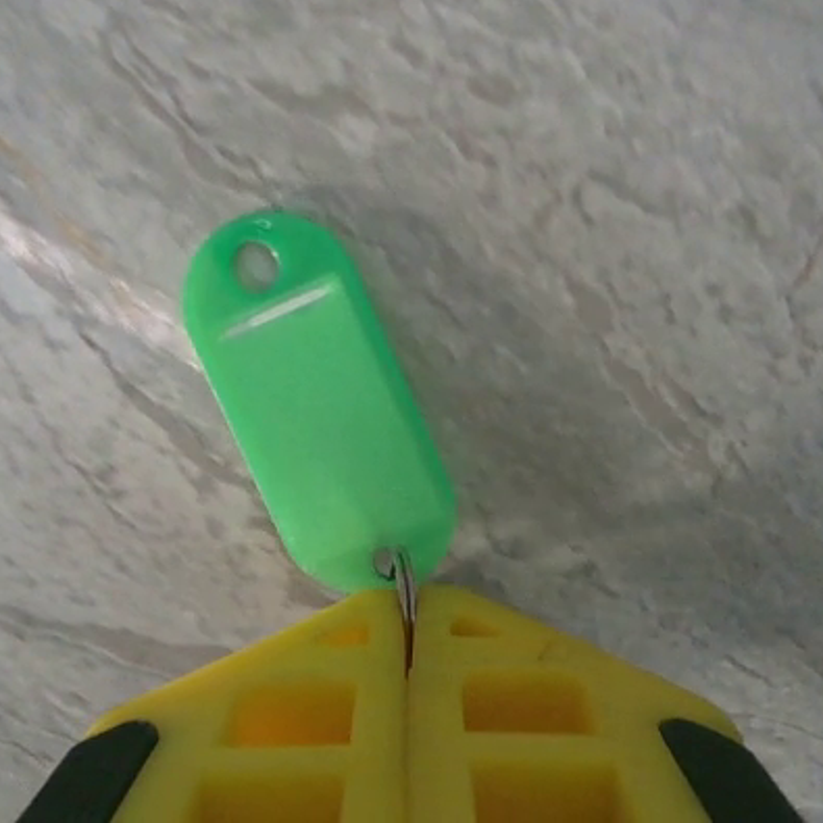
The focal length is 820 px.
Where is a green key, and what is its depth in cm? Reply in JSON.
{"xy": [319, 396], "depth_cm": 9.6}
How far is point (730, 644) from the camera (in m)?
0.103
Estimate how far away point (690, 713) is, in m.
0.064
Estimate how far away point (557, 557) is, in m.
0.103
